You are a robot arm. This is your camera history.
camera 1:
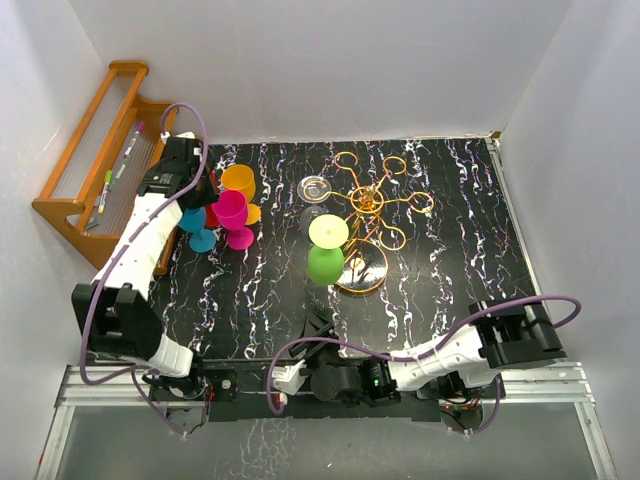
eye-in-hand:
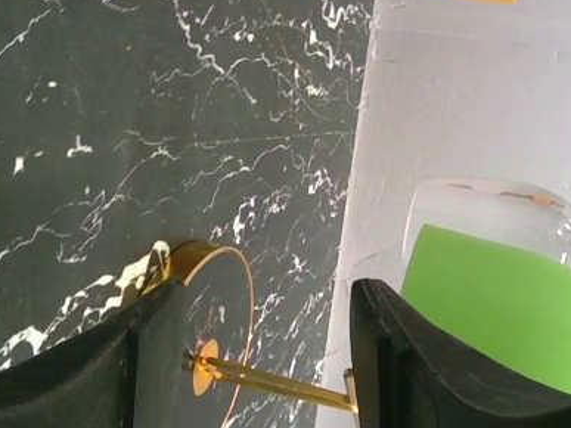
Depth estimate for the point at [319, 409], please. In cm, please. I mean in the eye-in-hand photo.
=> 88.2cm
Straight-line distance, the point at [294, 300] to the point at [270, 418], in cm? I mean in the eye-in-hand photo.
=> 12.9cm
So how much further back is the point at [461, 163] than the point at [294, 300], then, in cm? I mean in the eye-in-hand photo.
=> 14.3cm
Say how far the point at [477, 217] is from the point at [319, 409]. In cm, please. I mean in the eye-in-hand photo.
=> 65.8cm
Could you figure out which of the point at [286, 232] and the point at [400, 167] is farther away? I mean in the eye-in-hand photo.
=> The point at [400, 167]
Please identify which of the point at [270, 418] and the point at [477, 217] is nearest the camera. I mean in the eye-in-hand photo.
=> The point at [477, 217]
